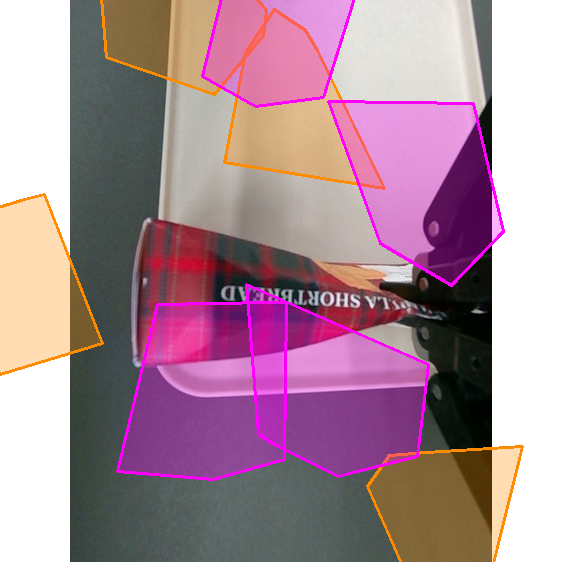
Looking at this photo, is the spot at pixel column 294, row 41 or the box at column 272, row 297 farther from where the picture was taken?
The spot at pixel column 294, row 41.
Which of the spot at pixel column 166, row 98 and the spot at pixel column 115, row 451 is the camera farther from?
The spot at pixel column 166, row 98.
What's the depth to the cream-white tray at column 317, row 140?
About 27 centimetres.
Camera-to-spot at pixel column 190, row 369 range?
About 22 centimetres.
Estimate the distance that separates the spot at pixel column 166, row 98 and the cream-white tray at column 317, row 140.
About 12 centimetres.
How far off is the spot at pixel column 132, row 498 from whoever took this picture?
About 20 centimetres.
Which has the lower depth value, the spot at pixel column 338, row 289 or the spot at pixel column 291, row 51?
The spot at pixel column 338, row 289.
